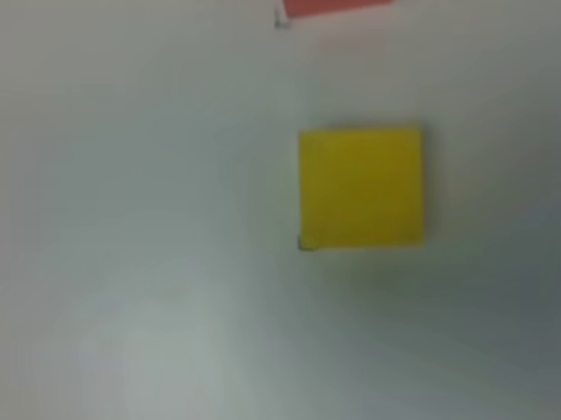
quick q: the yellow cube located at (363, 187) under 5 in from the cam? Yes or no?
no
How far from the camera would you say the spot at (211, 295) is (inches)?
12.3
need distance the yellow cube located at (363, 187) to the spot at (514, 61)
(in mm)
85
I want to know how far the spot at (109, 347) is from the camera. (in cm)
31.3
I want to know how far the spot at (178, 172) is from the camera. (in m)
0.315
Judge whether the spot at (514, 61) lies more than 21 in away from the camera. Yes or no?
no
